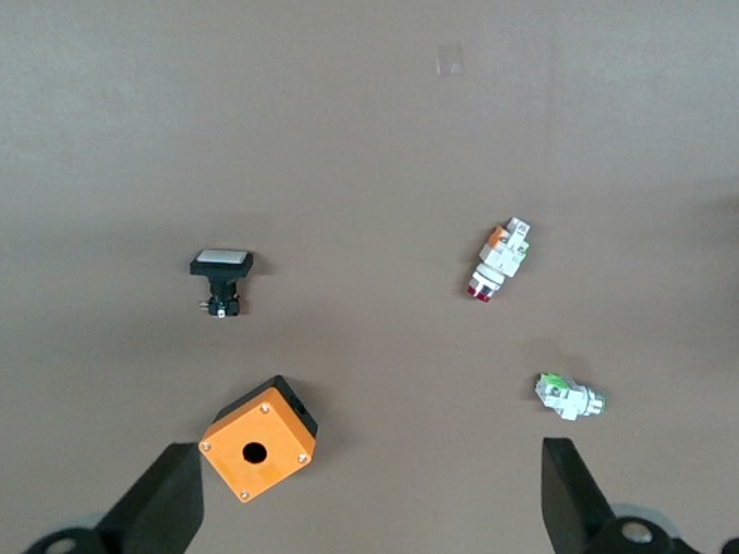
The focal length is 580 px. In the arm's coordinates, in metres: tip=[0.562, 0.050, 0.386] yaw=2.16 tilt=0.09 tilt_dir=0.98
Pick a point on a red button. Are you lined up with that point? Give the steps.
Red button: pixel (499, 261)
Going straight down, the gripper lands at: (385, 230)
Gap right in the picture ≈ 0.103 m
Gap up in the picture ≈ -0.027 m
Picture right, in the arm's axes = (cos(yaw), sin(yaw)) = (cos(2.16), sin(2.16)) = (-0.556, 0.831)
Picture up, in the arm's axes = (-sin(yaw), cos(yaw)) = (-0.831, -0.556)
Move = gap right × picture right + gap up × picture up = 0.103 × (-0.556, 0.831) + (-0.027) × (-0.831, -0.556) = (-0.035, 0.101) m
New position = tip + move = (0.562, 0.050) + (-0.035, 0.101) = (0.527, 0.151) m
Length of the move = √((-0.035)² + 0.101²) = 0.107 m
Lined up (within 0.02 m)? 0.107 ≥ 0.02, so no
